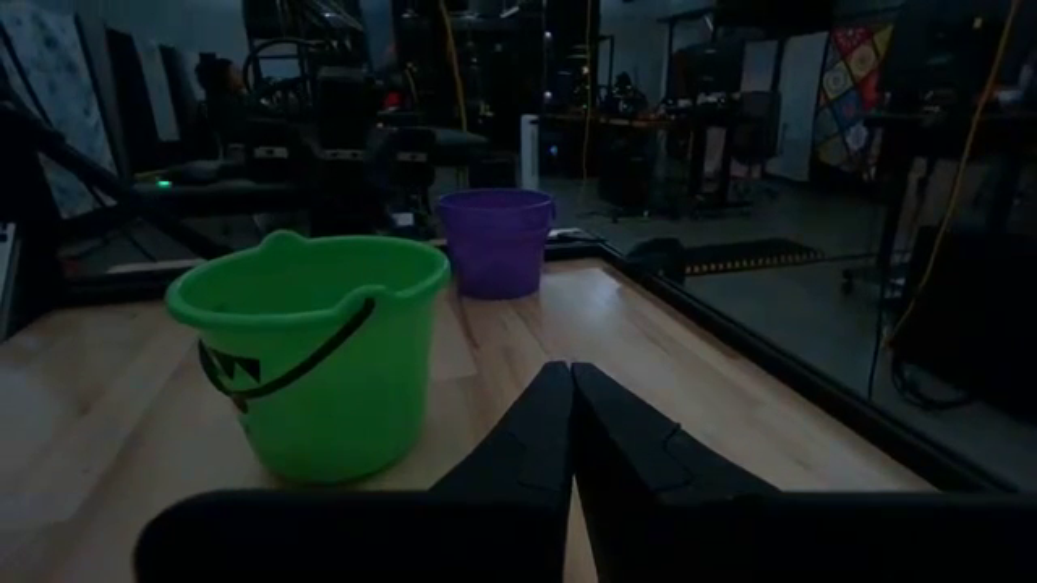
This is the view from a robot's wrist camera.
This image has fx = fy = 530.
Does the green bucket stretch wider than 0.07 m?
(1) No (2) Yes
(2)
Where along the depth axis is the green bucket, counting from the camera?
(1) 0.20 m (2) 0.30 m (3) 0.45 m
(2)
